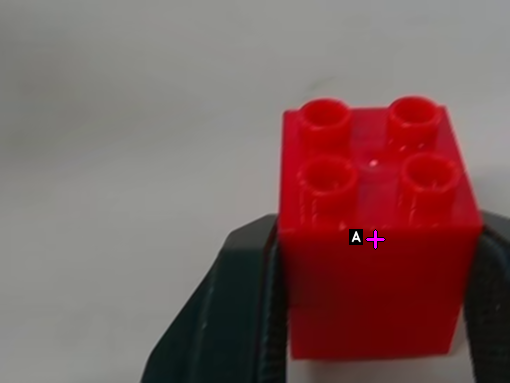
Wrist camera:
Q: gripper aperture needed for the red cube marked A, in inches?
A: about 1.1 inches
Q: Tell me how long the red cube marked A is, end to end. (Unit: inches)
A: about 1.7 inches
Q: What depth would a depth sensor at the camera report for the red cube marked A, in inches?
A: about 3.2 inches
